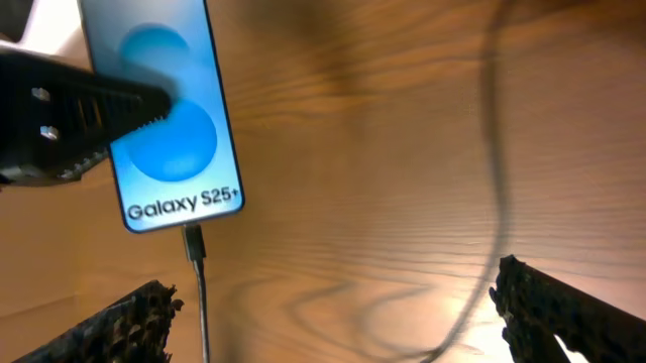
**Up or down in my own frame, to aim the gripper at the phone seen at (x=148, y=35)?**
Up.

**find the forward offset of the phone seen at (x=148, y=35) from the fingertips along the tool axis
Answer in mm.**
146 millimeters.

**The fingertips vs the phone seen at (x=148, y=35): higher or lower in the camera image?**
Lower.

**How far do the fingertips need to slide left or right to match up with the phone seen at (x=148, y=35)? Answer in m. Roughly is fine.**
Left by 0.11 meters.

